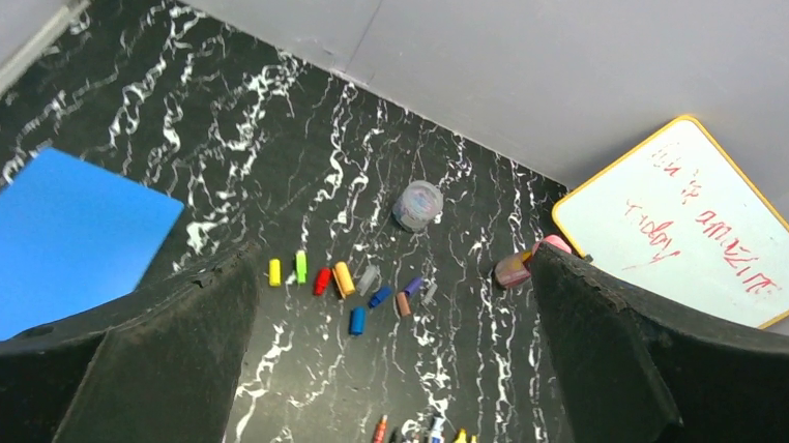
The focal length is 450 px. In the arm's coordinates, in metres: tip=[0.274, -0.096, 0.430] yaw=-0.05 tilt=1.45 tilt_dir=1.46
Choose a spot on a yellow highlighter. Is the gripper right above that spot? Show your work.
Yellow highlighter: at (274, 261)
Going straight down, the gripper lands at: (220, 405)
Gap right in the picture ≈ 0.030 m
Gap up in the picture ≈ 0.165 m
Picture right, in the arm's axes = (cos(yaw), sin(yaw)) = (cos(-0.05), sin(-0.05)) = (0.999, -0.050)
Picture up, in the arm's axes = (-sin(yaw), cos(yaw)) = (0.050, 0.999)
Move = gap right × picture right + gap up × picture up = 0.030 × (0.999, -0.050) + 0.165 × (0.050, 0.999) = (0.038, 0.163) m
New position = tip + move = (0.274, -0.096) + (0.038, 0.163) = (0.312, 0.067) m
Length of the move = √(0.038² + 0.163²) = 0.167 m
Lined up (within 0.02 m)? 0.167 ≥ 0.02, so no
